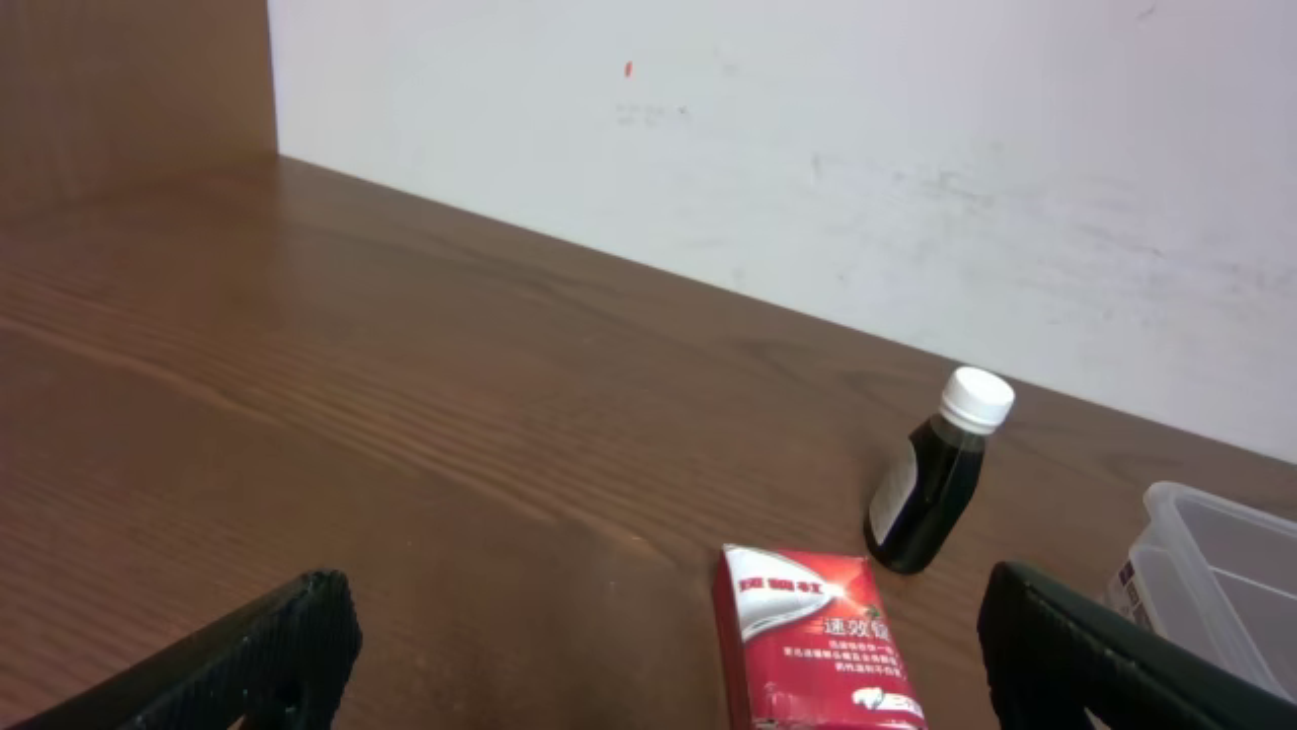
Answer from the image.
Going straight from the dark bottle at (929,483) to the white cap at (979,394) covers 5.2 centimetres.
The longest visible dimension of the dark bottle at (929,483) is 11.6 centimetres.
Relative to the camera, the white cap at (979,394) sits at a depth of 30.9 centimetres.
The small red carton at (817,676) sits 24.4 centimetres from the camera.
